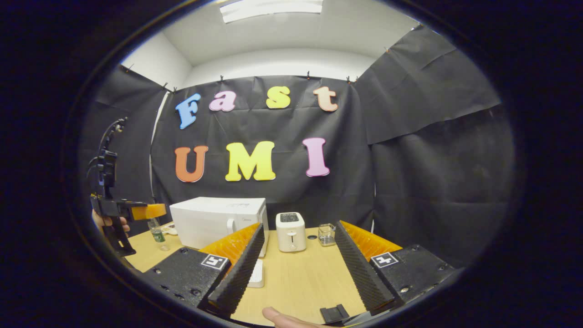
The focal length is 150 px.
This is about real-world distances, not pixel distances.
The point at column 268, row 65 lies at a distance from the point at column 267, row 90 of about 45.8 cm.
The point at column 314, row 99 lies at a distance from the point at column 260, row 146 of about 62.3 cm.
The point at column 388, row 87 lies at a distance from the point at column 286, row 229 of about 111.9 cm.
Looking through the camera, the point at column 286, row 229 is about 55.3 cm away.
